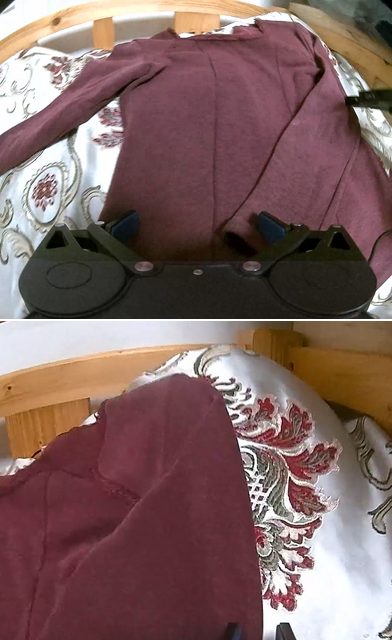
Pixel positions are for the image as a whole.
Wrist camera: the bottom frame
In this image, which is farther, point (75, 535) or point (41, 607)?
point (75, 535)

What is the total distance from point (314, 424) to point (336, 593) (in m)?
0.130

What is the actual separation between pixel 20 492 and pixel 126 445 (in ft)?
0.326

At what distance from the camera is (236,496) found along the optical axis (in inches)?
7.36

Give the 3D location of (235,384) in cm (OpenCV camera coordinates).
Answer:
(2.9, -7.7, 26.2)

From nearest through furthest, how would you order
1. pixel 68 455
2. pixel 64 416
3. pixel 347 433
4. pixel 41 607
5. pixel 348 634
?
pixel 348 634 < pixel 41 607 < pixel 347 433 < pixel 68 455 < pixel 64 416

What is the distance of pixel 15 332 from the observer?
0.424 metres

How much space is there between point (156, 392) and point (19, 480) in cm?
13.7

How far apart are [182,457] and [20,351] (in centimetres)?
39.8

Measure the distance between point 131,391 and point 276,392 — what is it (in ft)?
0.436

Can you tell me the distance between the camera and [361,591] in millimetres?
162

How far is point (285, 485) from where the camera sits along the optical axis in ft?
0.700

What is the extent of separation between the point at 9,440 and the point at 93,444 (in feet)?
0.710

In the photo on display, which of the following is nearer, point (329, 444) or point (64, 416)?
point (329, 444)

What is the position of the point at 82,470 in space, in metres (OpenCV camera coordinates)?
(-0.089, -0.011, 0.254)

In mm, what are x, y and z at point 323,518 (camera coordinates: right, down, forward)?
(80, 22, 200)

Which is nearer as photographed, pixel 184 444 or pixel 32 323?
pixel 184 444

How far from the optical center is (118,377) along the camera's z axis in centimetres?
41.1

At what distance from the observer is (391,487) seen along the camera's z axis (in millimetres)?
191

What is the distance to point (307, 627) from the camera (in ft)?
0.518

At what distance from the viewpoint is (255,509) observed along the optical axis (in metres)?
0.204

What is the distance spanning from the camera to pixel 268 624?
162 mm

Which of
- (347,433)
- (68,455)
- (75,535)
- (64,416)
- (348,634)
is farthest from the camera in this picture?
(64,416)
